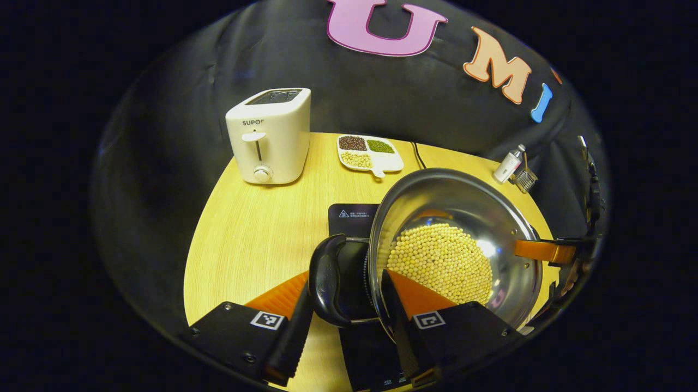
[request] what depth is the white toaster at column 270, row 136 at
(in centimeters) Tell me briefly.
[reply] In camera coordinates, the white toaster at column 270, row 136 has a depth of 22.5 centimeters.
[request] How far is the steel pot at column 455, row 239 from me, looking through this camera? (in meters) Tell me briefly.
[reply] The camera is separated from the steel pot at column 455, row 239 by 0.209 meters.
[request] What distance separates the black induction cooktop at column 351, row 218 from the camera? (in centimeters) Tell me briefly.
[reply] From the lens, the black induction cooktop at column 351, row 218 is about 22.5 centimeters away.
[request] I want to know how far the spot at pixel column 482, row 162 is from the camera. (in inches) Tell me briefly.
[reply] The distance between the lens and the spot at pixel column 482, row 162 is 21.0 inches.
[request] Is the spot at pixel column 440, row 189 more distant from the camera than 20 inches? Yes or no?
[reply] No.
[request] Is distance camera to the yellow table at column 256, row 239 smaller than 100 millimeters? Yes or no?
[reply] No.
